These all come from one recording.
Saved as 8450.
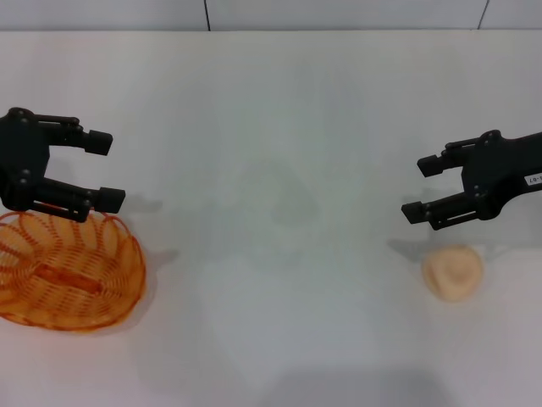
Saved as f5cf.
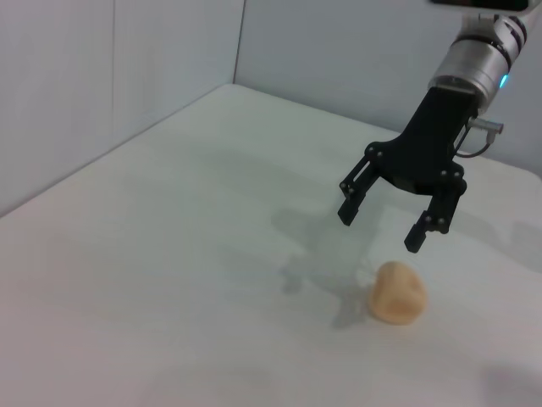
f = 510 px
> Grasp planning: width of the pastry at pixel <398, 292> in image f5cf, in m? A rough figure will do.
about 0.05 m
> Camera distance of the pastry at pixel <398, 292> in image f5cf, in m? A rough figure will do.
about 0.49 m
